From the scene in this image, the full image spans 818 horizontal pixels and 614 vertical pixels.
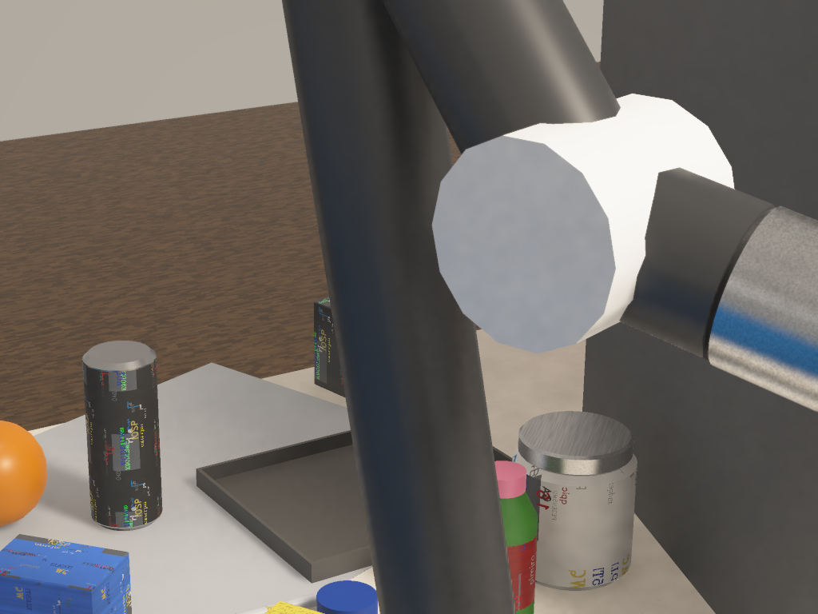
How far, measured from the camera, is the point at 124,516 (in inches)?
49.98

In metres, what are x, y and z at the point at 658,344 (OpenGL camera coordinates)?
(0.180, -0.027, -1.244)

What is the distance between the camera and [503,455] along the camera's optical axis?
137.5cm

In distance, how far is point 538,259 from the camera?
670mm

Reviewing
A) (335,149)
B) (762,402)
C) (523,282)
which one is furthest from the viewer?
(762,402)

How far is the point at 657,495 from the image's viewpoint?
1268 mm

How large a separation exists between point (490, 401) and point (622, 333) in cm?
22.9

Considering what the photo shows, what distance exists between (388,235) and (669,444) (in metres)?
0.509

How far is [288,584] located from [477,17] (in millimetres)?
609

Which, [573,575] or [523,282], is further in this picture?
[573,575]

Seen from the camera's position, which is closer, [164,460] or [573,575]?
[573,575]

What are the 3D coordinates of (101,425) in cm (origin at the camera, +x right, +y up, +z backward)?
(-22.3, -8.6, -124.7)

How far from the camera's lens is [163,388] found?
1533 millimetres

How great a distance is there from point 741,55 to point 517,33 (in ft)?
1.369

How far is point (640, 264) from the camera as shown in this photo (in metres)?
0.663

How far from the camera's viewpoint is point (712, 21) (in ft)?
3.646

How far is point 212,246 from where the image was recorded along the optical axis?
15.949ft
